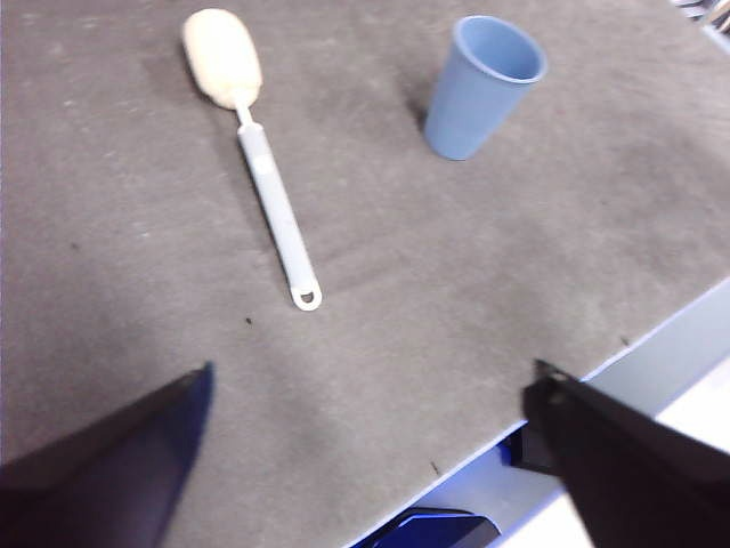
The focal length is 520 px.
- Tell me how wide the cup is. Give it in inches.
- 3 in
- What's the camera depth reading for the handle in inches?
- 15 in
- Depth reading at the cup in inches?
- 17 in
